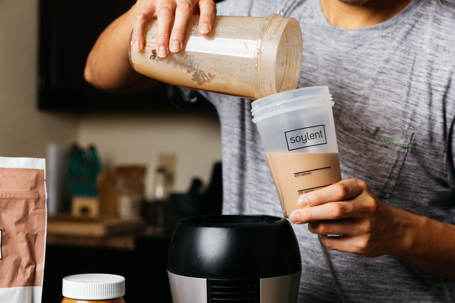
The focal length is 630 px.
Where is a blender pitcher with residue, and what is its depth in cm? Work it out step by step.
Position in the image: (229, 57)
Edges: (131, 61), (301, 53)
Size in pixels = √((301 − 131)² + (61 − 53)²) = 170 px
Actual size ≈ 22.9 cm
Depth = focal length × actual size / size in pixels = 630 × 22.9 / 170 = 84.9 cm
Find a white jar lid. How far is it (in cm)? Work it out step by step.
Position in the image: (93, 286)
Edges: (62, 287), (124, 285)
Size in pixels = √((124 − 62)² + (287 − 285)²) = 62 px
Actual size ≈ 6.9 cm
Depth = focal length × actual size / size in pixels = 630 × 6.9 / 62 = 70.1 cm
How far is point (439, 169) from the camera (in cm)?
105.6
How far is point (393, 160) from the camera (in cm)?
105.9
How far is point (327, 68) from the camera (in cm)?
110.6
